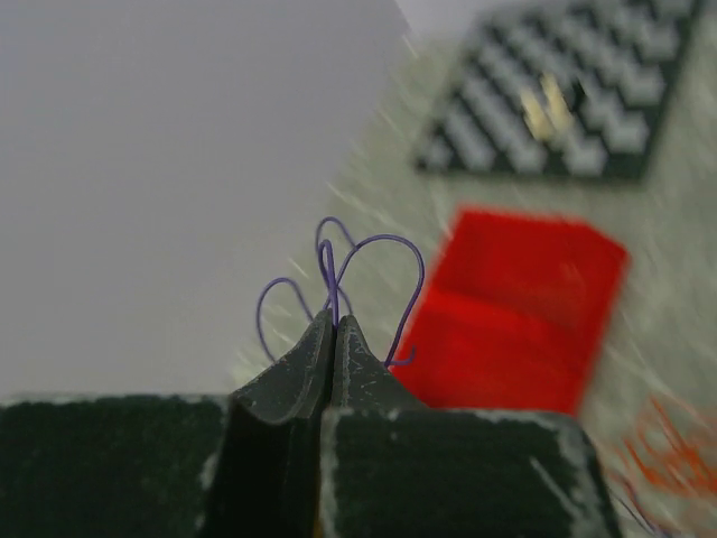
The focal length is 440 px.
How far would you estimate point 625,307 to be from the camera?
0.454m

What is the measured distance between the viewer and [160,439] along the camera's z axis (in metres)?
0.032

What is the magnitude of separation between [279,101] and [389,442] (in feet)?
2.366

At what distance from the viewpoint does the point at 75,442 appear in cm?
3.2

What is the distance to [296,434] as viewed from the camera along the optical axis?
0.167 ft

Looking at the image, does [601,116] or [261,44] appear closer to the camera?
[601,116]

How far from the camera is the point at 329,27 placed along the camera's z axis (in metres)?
0.721

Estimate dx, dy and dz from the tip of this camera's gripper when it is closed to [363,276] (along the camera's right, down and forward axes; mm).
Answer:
(16, -11, 522)

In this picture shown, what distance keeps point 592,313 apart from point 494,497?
1.493 ft

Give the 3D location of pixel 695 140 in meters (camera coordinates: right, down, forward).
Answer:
(0.383, -0.149, 0.491)

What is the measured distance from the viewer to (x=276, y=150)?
2.298 feet

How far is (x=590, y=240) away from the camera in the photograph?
438mm

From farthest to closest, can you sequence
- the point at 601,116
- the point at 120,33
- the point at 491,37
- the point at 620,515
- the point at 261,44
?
the point at 491,37 → the point at 261,44 → the point at 601,116 → the point at 120,33 → the point at 620,515

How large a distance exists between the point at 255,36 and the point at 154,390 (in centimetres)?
53.9

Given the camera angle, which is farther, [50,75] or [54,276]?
[54,276]

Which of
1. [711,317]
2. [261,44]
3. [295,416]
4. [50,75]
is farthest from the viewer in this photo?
[261,44]

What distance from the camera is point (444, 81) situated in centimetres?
77.6

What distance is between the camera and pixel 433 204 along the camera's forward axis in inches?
26.01

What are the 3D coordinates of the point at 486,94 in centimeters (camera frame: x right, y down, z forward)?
(20.1, -27.4, 67.4)

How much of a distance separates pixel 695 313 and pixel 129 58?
67.9 centimetres

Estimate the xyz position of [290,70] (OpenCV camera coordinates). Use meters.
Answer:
(-0.104, -0.317, 0.686)

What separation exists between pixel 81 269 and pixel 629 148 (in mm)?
676

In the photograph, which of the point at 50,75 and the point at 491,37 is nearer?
the point at 50,75

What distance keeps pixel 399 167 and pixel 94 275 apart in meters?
0.480

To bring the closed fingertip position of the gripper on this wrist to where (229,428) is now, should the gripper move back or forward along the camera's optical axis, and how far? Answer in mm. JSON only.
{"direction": "back", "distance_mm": 112}

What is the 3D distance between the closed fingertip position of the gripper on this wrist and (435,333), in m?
0.382

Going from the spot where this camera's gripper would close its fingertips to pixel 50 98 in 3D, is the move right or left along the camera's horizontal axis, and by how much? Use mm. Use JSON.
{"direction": "left", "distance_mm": 332}
